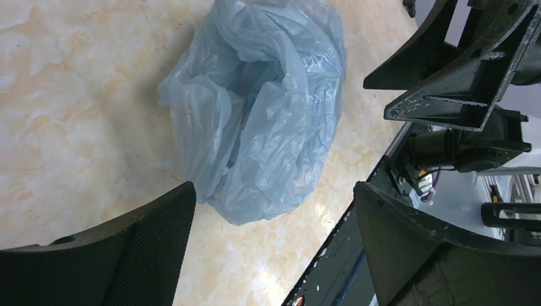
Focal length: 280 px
Q1. Estimate how far pixel (x=55, y=194) lies from pixel (x=194, y=84) in the physical scene. Use millimetres. Leave out the unit.
A1. 112

Q2. What's the distance from my viewpoint to pixel (x=316, y=194), in millimetres? Leave out the unit.
A2. 332

Q3. does pixel (x=369, y=39) sit closer to the lens than pixel (x=291, y=101) does
(Y/N)
A3. N.

Q4. How far from the camera would you say pixel (x=203, y=261) is, in millimetres? Leave out the unit.
A4. 232

Q5. What's the distance between pixel (x=203, y=261) and pixel (x=369, y=39), in millimetres? Leave out the unit.
A5. 422

